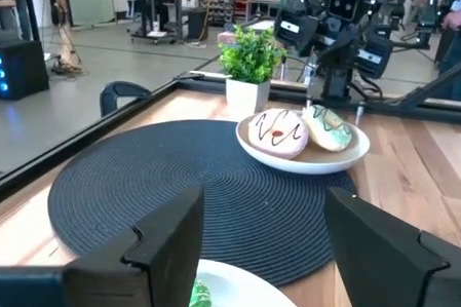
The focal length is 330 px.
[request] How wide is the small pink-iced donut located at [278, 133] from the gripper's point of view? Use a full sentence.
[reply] The span of the small pink-iced donut located at [278, 133] from edge to edge is 8.8 centimetres.
